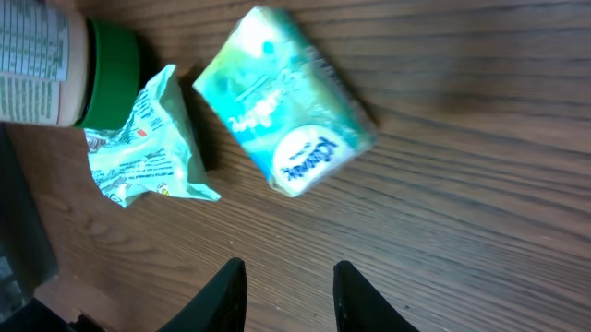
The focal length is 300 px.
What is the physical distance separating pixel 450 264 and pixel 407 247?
21 millimetres

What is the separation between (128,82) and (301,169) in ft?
0.38

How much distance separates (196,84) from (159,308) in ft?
0.87

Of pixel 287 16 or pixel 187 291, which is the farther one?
pixel 187 291

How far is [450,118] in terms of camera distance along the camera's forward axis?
0.409ft

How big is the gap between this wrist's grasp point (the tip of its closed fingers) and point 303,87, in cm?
7.2

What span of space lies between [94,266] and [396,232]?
0.36m

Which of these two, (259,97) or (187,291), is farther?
(187,291)

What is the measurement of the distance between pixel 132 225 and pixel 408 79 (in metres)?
0.27

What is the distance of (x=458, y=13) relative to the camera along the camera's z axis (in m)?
0.11

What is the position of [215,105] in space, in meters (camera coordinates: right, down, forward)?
(-0.037, -0.028, 0.142)

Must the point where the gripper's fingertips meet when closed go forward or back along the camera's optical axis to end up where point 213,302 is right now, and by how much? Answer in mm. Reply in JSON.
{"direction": "back", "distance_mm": 30}

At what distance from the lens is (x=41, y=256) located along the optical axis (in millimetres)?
385

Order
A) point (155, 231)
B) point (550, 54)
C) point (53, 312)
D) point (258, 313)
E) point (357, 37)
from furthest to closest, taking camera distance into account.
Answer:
1. point (53, 312)
2. point (155, 231)
3. point (258, 313)
4. point (357, 37)
5. point (550, 54)

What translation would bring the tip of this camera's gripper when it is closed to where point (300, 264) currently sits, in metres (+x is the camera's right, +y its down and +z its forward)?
(0.005, 0.029, 0.098)

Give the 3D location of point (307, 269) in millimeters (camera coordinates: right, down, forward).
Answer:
(10, 67, 192)

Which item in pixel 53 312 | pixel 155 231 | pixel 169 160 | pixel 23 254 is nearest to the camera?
pixel 169 160

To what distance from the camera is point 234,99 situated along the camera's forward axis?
0.445ft

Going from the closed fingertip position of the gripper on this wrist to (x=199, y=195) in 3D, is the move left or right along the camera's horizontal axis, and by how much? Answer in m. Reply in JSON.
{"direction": "left", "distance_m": 0.053}

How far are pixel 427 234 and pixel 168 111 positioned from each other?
0.481 ft

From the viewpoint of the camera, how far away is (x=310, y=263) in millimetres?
189

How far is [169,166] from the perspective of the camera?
16.8 cm

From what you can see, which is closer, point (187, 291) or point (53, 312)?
point (187, 291)

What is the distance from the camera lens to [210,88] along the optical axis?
14.1 centimetres

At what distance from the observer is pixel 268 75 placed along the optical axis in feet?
0.41

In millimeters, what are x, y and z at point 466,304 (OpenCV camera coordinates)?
(88, 71, 150)

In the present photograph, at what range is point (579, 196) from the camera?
0.371 feet
